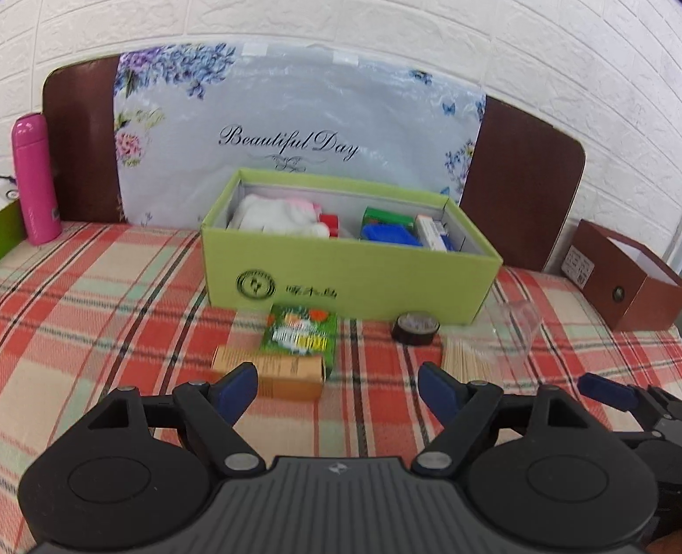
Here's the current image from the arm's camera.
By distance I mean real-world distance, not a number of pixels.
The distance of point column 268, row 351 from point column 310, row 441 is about 73 millimeters.
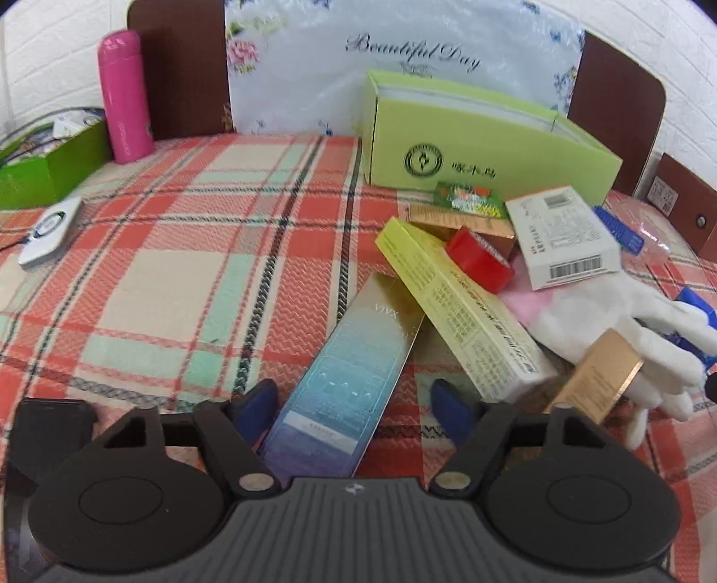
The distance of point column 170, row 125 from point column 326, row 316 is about 427 millimeters.
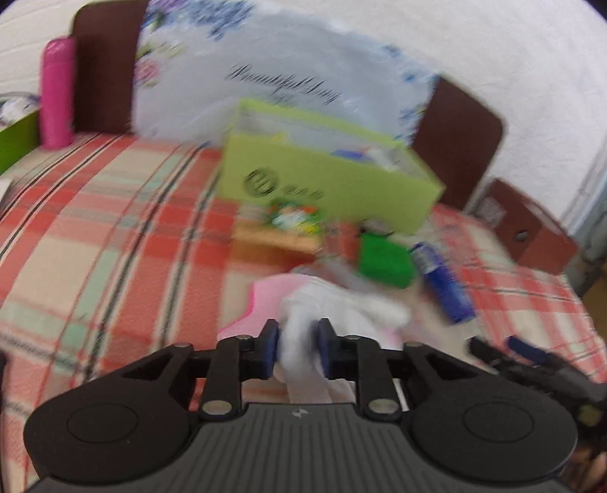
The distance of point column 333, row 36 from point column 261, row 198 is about 277 millimeters.
